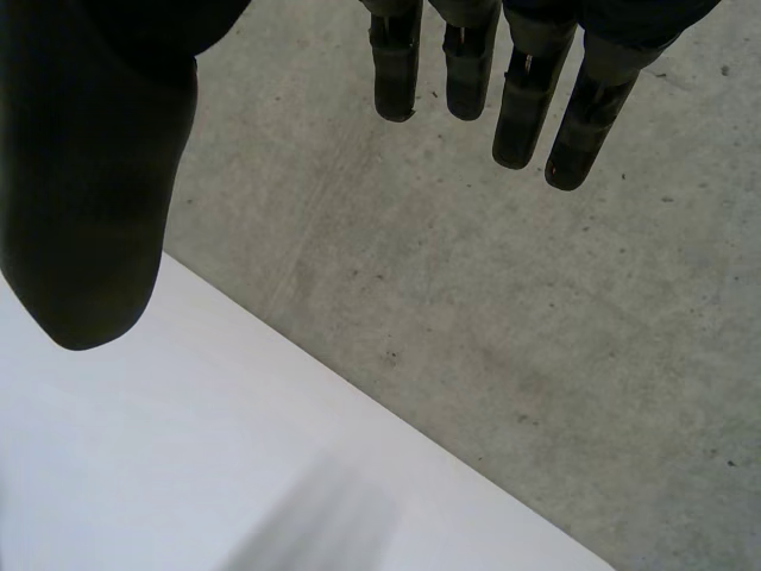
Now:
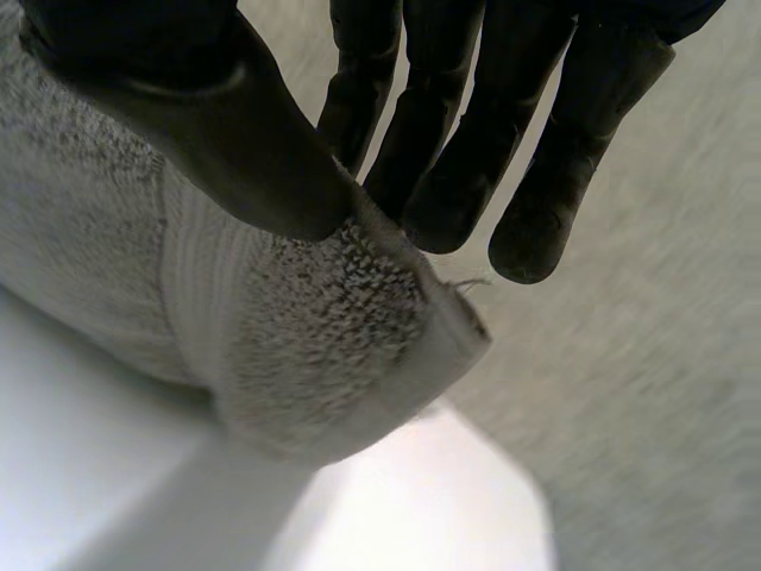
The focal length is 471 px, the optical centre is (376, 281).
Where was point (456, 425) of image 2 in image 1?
[529, 522]
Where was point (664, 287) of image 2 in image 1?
[727, 356]
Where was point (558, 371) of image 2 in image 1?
[628, 454]
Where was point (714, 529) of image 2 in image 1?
out of view
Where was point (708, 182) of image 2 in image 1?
[753, 245]
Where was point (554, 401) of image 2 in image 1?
[630, 485]
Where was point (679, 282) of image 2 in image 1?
[743, 349]
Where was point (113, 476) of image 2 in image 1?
out of view
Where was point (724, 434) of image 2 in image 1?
out of view
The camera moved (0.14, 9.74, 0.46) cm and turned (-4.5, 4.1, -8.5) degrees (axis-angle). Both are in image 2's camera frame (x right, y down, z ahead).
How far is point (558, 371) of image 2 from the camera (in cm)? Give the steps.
Match in image 1: (628, 454)
Lens distortion: small
Corrected for the turn = (628, 454) rotated by (4.5, -4.1, 8.5) degrees = (557, 439)
Disparity in y = 439 − 371 = 68 px
Pixels from centre = 439 − 281 = 158 px
Depth = (focal length × move down − pixels from centre × move ahead) / disparity = (471 × 9.74 − 158 × 0.46) / 68 = (4587.54 − 72.68) / 68 = 4514.86 / 68 = 66.4 cm
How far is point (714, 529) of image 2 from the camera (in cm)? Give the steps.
Match in image 1: out of view, so can't triangulate
Depth by eye ≈ 63.2 cm
